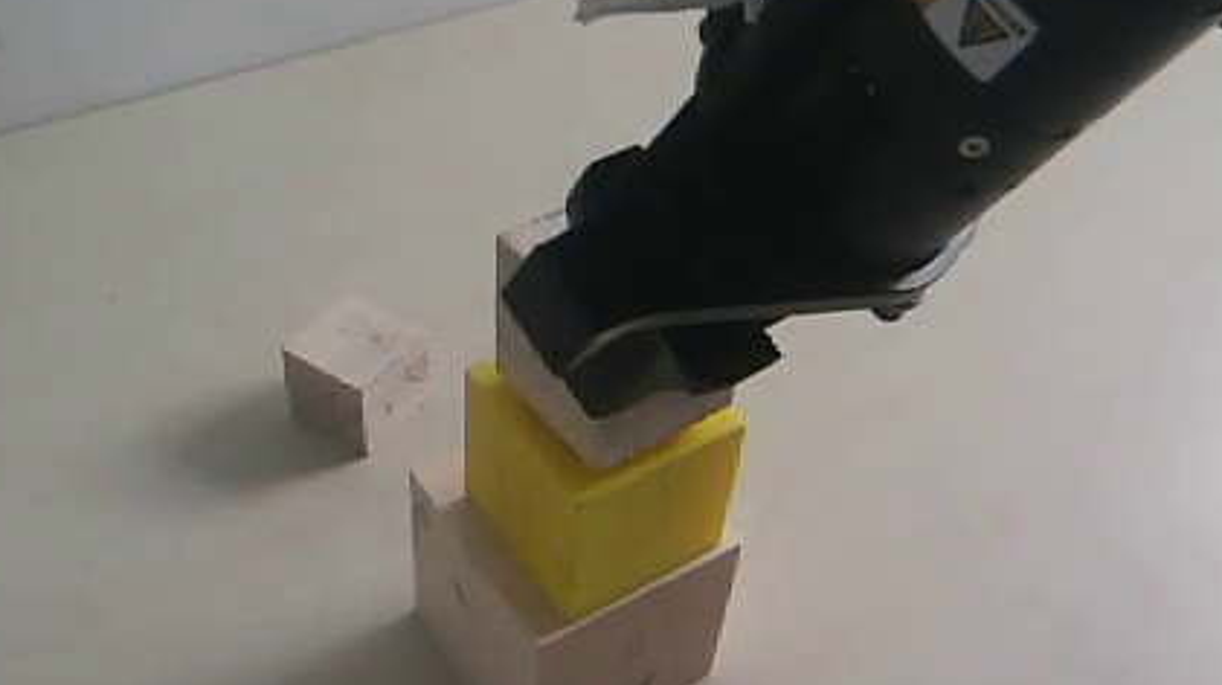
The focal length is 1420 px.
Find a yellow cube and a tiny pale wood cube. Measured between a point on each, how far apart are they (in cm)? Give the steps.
Yellow cube: pixel (596, 535), depth ~ 41.1 cm
Tiny pale wood cube: pixel (358, 370), depth ~ 54.8 cm
Offset across the image ~ 12.0 cm
Depth offset = 54.8 - 41.1 = 13.7 cm
Straight-line distance = sqrt(offset across the image**2 + depth offset**2) = sqrt(12.0**2 + 13.7**2) = 18.2 cm
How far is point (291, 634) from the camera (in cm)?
51.1
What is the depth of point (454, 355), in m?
0.61
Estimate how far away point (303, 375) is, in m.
0.55
